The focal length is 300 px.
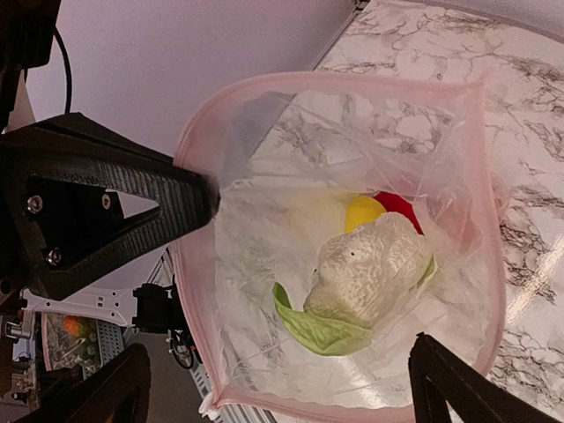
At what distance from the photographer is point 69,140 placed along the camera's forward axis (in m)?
0.084

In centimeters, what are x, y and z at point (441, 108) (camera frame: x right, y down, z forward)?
(23.3, -14.0, 36.5)

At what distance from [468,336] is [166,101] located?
23.53 inches

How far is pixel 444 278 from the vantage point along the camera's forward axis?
1.010 ft

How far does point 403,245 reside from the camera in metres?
0.196

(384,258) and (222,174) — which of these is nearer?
(222,174)

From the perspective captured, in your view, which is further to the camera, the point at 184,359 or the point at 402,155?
the point at 184,359

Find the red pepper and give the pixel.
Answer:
[398, 207]

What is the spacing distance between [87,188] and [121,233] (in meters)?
0.031

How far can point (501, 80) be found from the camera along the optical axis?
31.0 cm

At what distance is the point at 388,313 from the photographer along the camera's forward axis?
189mm

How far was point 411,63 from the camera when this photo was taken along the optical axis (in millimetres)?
419

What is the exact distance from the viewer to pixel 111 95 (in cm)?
46.9

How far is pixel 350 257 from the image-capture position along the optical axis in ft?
0.620

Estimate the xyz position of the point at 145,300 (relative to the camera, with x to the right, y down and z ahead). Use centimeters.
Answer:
(-22.0, 15.5, 47.2)

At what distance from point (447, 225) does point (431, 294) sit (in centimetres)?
8.4

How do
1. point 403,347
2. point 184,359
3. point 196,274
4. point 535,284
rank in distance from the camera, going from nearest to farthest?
point 196,274 → point 535,284 → point 403,347 → point 184,359

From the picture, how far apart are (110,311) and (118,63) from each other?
1.379ft
